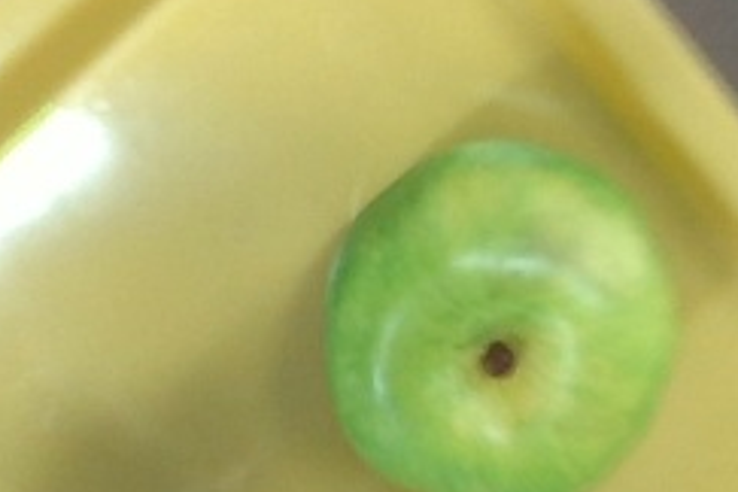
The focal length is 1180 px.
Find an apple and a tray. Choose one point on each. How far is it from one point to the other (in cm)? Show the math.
Apple: at (502, 314), depth ≈ 24.4 cm
Tray: at (1, 359), depth ≈ 32.2 cm
Gap in the image plane ≈ 13.3 cm
Depth gap = 32.2 − 24.4 = 7.8 cm
Straight-line distance = √(gap in the image plane² + depth gap²) = √(13.3² + 7.8²) = 15.4 cm
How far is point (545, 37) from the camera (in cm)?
28.8
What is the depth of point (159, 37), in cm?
29.4
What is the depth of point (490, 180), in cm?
24.9
